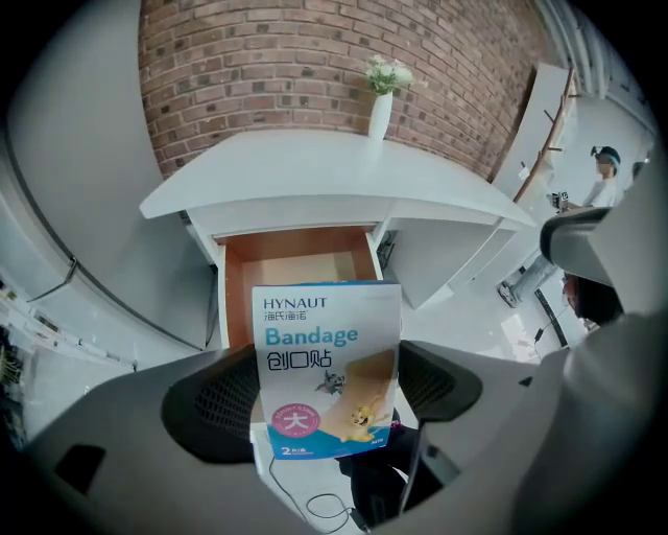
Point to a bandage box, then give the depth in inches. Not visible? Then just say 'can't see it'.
(323, 335), 4 inches
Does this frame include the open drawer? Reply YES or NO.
YES
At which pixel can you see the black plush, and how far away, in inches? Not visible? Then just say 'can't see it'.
can't see it
